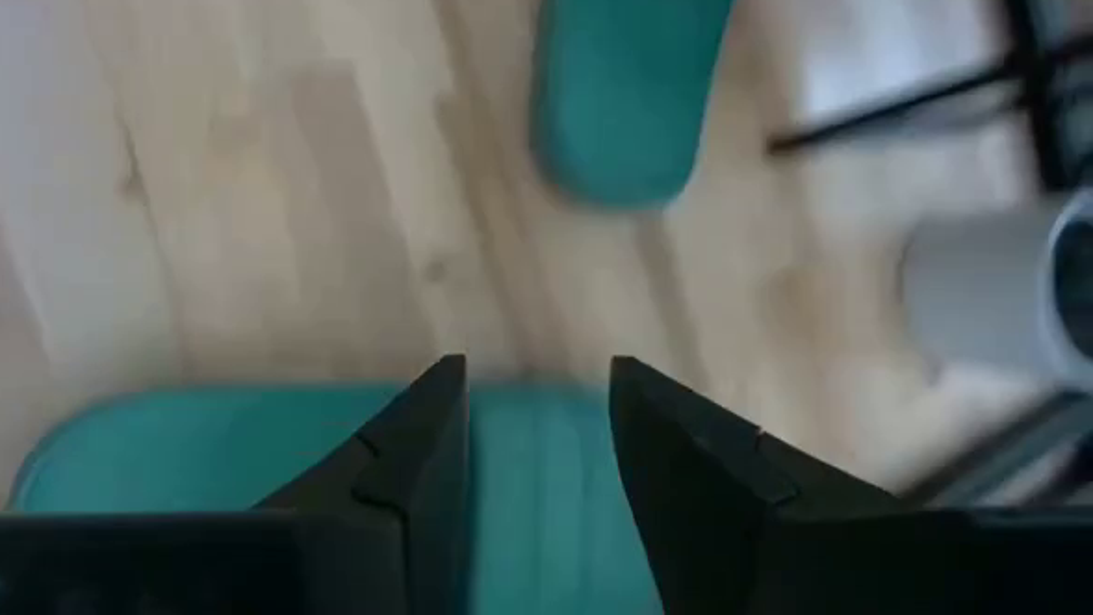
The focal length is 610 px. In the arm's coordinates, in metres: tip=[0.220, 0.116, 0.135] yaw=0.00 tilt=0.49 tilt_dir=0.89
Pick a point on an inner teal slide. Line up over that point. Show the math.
Inner teal slide: pixel (637, 2)
Spot straight below the gripper: (409, 327)
Gap right in the picture ~ 0.109 m
Gap up in the picture ~ 0.151 m
Picture right, in the arm's axes = (cos(yaw), sin(yaw)) = (cos(0.00), sin(0.00)) = (1.000, 0.000)
Picture up, in the arm's axes = (-sin(yaw), cos(yaw)) = (0.000, 1.000)
Move = gap right * picture right + gap up * picture up = 0.109 * (1.000, 0.000) + 0.151 * (0.000, 1.000) = (0.109, 0.151) m
Target = tip + move = (0.220, 0.116) + (0.109, 0.151) = (0.329, 0.267) m
Length of the move = sqrt(0.109**2 + 0.151**2) = 0.186 m
Lined up already (within 0.02 m)? 0.186 >= 0.02, so no
